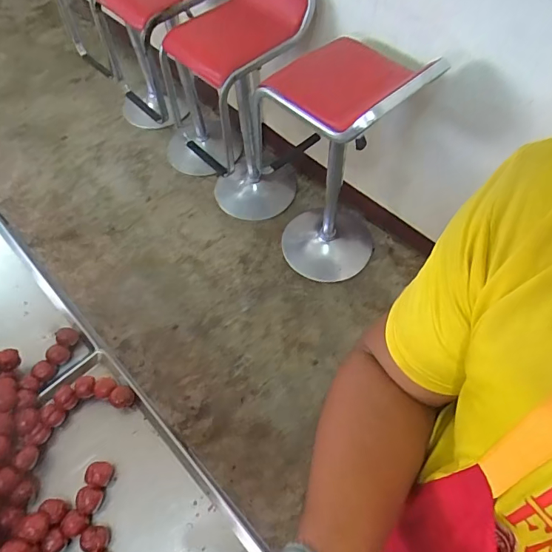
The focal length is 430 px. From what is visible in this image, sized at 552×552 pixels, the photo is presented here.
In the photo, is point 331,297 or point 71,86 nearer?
point 331,297

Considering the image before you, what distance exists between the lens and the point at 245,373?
1.520m

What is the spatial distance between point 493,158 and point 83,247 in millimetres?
1609

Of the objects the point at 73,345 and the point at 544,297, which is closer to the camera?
the point at 544,297

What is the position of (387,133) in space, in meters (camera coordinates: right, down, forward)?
(0.411, -0.526, 1.598)

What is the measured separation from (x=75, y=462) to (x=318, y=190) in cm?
156.2

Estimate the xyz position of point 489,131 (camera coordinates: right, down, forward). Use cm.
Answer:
(65.8, -44.6, 133.6)

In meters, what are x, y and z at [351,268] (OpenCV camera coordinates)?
(0.309, -0.032, 1.780)

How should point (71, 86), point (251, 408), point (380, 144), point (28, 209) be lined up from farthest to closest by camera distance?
point (71, 86)
point (28, 209)
point (380, 144)
point (251, 408)

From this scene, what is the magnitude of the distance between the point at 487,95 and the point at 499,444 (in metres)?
1.251

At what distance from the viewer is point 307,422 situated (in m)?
1.428

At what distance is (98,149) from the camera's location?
214.5cm

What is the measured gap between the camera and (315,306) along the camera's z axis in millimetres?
1689

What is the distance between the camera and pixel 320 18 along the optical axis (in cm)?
147.2

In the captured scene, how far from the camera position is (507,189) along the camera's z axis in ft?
0.947

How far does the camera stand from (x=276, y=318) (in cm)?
165.0

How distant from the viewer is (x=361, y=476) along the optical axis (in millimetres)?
359

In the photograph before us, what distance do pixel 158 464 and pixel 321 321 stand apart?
41.81 inches

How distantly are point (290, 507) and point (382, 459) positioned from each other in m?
1.073

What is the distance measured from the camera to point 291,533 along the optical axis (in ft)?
4.128

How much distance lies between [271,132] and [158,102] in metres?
0.570

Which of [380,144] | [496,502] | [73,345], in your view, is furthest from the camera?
[380,144]
